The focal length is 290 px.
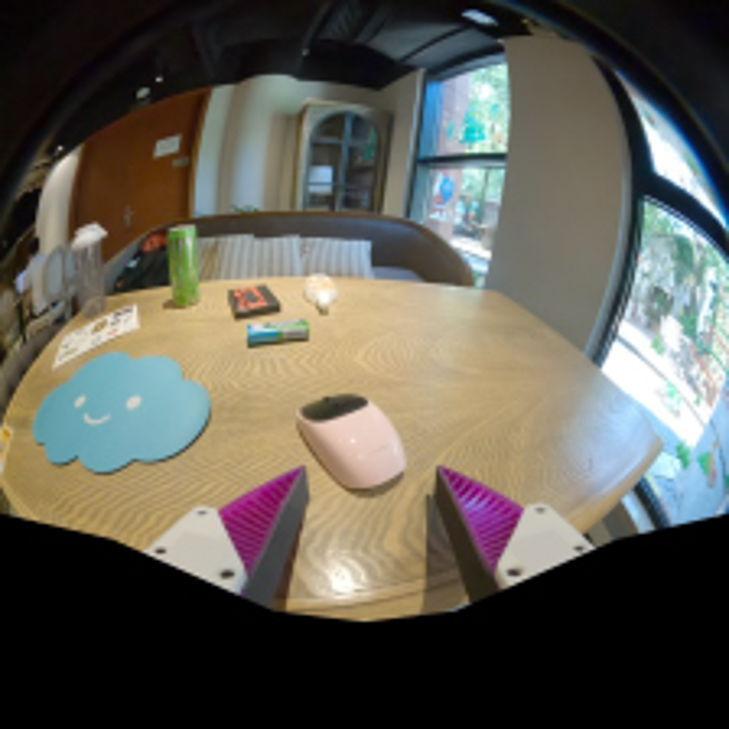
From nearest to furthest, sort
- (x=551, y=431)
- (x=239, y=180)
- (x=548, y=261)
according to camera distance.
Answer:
(x=551, y=431) → (x=548, y=261) → (x=239, y=180)

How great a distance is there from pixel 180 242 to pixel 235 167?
2556 millimetres

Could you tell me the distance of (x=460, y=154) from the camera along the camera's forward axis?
1467mm

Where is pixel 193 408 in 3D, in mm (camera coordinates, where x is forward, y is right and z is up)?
(243, -170, -44)

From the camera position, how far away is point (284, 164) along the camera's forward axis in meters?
2.209

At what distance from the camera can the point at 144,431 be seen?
0.205 m

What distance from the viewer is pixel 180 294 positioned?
43.2cm

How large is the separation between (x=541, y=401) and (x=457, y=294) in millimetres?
397

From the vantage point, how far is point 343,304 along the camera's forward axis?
19.84 inches

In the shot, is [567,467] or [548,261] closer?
[567,467]

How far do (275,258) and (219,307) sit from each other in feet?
2.718

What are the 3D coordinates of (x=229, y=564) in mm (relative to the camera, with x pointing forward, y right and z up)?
(64, -43, -63)

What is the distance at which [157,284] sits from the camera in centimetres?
98.9

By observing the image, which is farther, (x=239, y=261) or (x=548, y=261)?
(x=239, y=261)

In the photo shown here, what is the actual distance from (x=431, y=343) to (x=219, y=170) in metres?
2.913

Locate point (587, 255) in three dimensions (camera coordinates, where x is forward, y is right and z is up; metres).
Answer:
(0.757, 0.838, 0.408)

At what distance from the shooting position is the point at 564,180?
0.742 meters

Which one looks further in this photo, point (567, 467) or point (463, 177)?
point (463, 177)

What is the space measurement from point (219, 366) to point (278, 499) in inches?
9.57

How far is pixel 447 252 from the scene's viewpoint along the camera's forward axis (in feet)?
4.059

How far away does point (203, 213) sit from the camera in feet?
7.240

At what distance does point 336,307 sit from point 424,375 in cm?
22.6

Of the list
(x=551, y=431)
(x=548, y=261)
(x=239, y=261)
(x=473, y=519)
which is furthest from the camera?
(x=239, y=261)
